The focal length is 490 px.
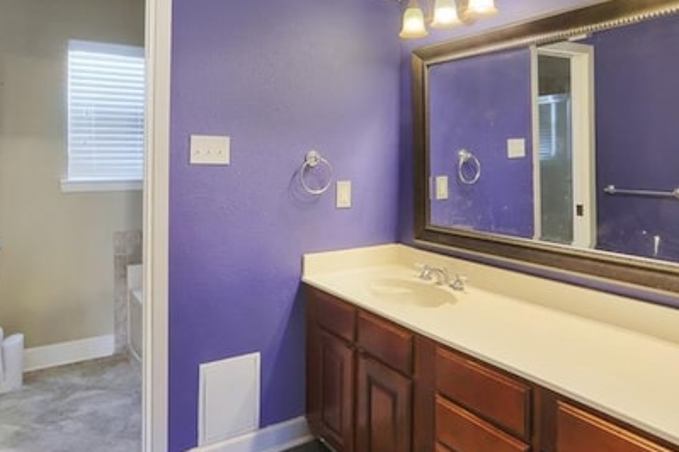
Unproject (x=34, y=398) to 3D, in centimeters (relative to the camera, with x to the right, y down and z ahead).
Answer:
(-167, 94, 277)

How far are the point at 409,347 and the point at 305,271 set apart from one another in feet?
2.51

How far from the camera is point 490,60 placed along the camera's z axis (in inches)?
80.6

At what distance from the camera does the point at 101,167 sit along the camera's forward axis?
323 cm

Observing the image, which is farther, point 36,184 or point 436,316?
point 36,184

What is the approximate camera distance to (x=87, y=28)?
10.1 ft

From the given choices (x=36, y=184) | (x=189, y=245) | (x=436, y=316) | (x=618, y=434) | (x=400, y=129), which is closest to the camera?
(x=618, y=434)

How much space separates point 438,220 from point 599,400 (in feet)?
4.26

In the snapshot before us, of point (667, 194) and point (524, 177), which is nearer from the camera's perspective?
point (667, 194)

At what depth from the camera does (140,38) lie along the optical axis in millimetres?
3269

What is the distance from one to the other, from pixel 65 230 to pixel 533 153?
2.83 meters

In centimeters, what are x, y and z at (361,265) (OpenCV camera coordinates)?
(11, 19, 244)

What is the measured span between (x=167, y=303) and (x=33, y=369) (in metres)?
1.75

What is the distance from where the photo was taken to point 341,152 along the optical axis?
7.69 feet

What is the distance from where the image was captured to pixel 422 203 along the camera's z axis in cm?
240

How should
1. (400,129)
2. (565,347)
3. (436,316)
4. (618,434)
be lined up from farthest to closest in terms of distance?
(400,129)
(436,316)
(565,347)
(618,434)

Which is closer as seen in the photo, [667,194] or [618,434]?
[618,434]

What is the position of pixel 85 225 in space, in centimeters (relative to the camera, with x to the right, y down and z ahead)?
(-165, -2, 320)

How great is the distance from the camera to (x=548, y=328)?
1.59 m

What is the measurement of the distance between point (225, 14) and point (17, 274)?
219 centimetres

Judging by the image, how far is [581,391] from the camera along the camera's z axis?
3.82 feet

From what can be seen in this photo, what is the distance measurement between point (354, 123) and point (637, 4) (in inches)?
49.3

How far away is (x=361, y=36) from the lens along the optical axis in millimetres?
2340
